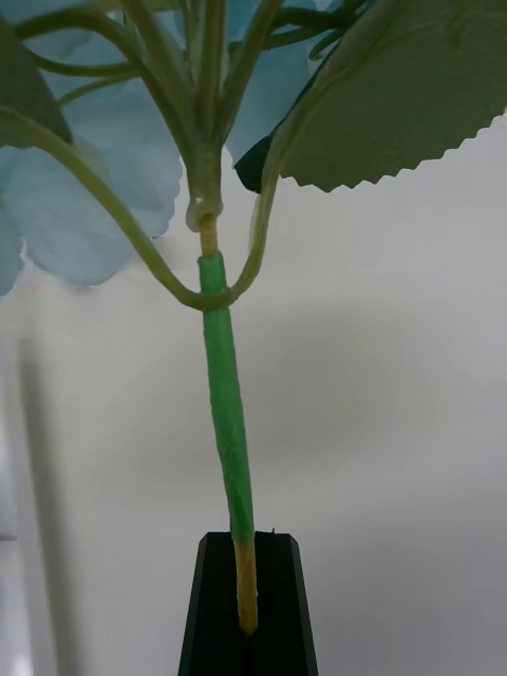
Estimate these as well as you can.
The scene depth at the spot at x=180, y=513 is 28.7 cm.
The camera sees the spot at x=279, y=481 at a depth of 29.5 cm.
The picture puts the spot at x=420, y=485 at a depth of 30.4 cm.
